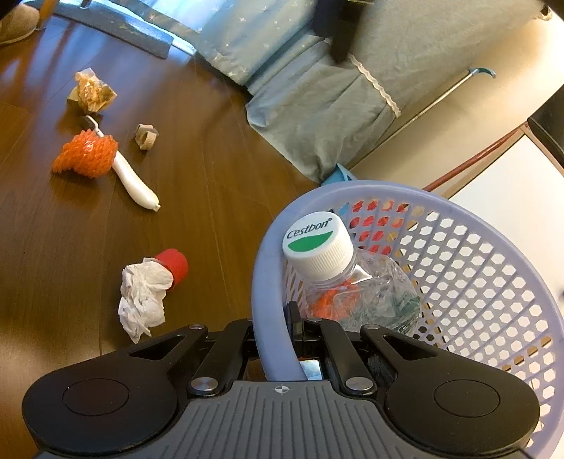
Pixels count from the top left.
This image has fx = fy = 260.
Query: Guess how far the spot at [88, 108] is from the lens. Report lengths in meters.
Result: 0.243 meters
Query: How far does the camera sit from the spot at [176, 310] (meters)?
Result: 0.227 meters
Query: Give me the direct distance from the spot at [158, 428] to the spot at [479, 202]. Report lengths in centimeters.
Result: 63.1 centimeters
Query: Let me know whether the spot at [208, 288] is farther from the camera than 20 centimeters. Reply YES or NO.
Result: YES
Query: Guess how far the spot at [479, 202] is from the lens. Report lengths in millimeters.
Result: 443 millimeters
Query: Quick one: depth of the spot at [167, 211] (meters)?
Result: 0.290 meters
